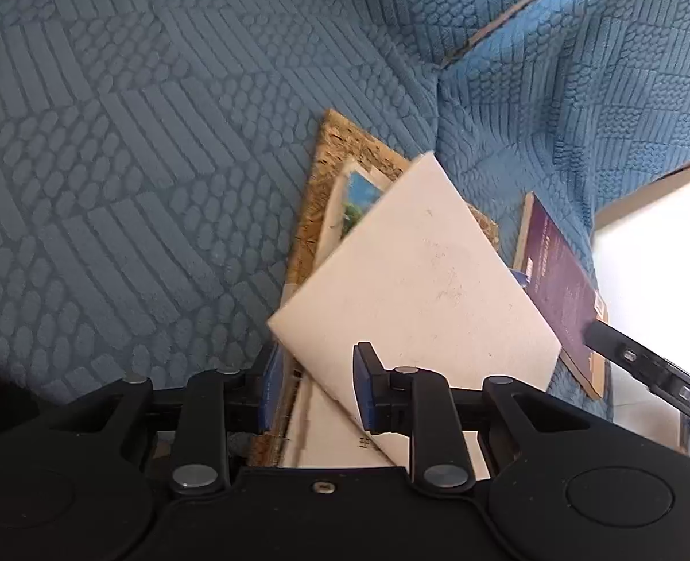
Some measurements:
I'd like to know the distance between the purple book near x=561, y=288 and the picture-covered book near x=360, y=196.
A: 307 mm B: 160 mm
A
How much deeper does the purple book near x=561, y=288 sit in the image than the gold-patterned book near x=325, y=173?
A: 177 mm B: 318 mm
A
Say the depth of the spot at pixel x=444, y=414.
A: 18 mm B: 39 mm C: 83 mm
C
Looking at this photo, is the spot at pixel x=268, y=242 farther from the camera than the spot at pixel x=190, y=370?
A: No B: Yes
B
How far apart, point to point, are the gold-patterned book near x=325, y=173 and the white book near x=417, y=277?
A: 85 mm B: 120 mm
A
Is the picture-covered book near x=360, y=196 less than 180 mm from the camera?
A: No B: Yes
A
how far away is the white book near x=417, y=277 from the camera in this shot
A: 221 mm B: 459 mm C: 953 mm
A
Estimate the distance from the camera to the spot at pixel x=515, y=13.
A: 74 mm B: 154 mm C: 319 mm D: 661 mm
C
